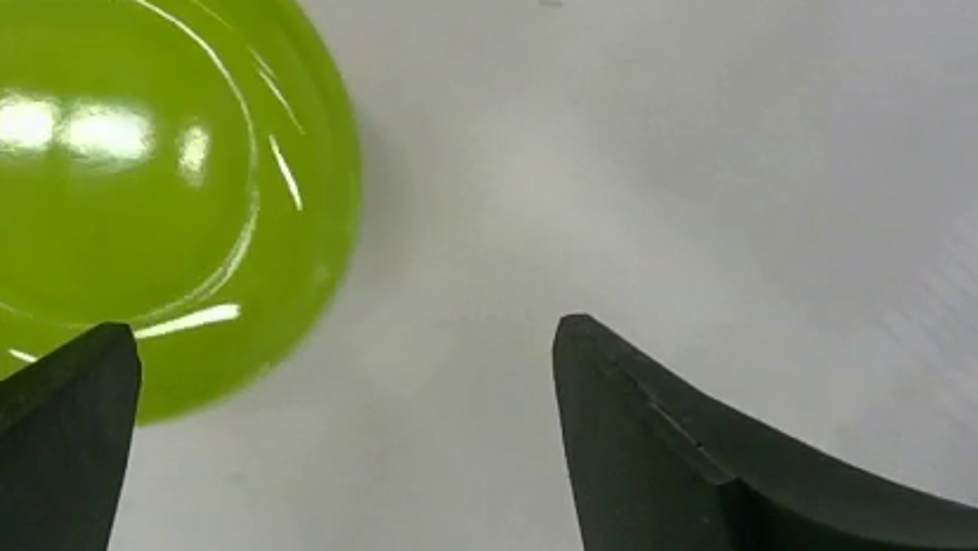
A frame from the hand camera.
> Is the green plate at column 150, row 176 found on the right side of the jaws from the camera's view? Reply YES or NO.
NO
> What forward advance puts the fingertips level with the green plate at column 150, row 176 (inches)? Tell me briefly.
3.4 inches from the fingertips.
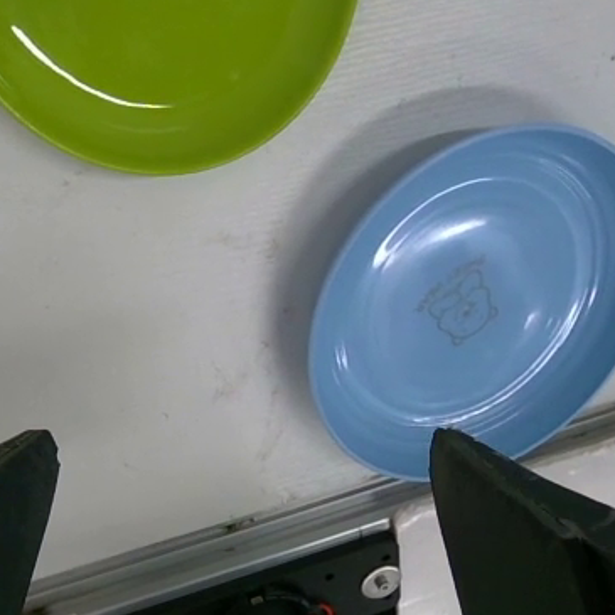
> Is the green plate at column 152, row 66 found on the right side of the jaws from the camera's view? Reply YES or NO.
NO
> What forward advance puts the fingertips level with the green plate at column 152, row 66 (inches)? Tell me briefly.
6.5 inches from the fingertips.
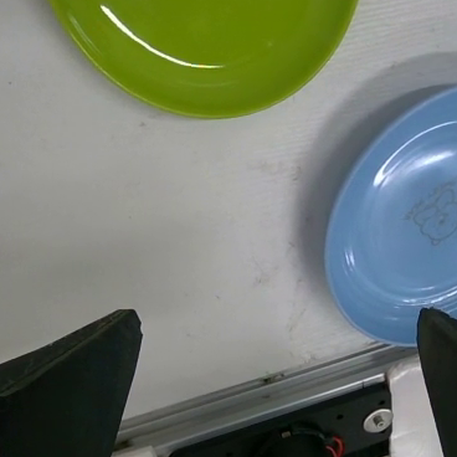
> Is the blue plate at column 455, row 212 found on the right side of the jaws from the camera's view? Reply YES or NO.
YES
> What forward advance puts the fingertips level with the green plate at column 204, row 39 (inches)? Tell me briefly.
6.3 inches from the fingertips.
